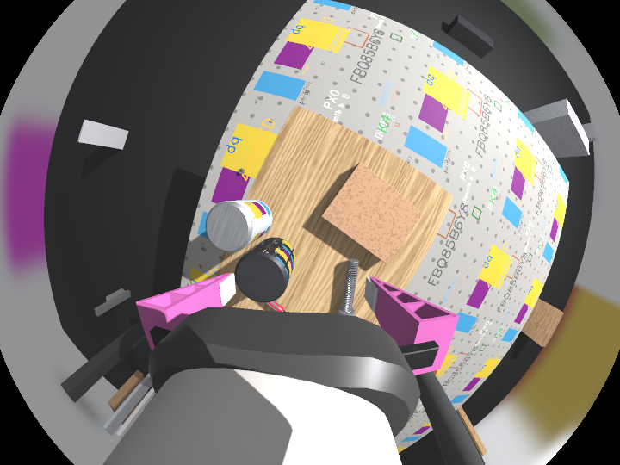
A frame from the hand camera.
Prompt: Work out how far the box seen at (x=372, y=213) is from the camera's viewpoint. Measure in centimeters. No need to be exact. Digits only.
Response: 32

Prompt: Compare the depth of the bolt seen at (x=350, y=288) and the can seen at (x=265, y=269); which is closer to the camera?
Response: can

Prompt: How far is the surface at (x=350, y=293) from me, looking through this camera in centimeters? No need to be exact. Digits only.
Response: 35

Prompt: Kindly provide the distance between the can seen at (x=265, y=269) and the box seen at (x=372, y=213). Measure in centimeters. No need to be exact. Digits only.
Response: 19

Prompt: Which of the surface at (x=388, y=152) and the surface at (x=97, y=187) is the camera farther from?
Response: surface at (x=97, y=187)

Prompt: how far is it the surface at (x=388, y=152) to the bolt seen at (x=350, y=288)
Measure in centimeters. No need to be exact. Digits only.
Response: 25

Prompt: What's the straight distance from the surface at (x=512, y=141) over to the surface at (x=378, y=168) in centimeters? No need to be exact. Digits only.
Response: 41

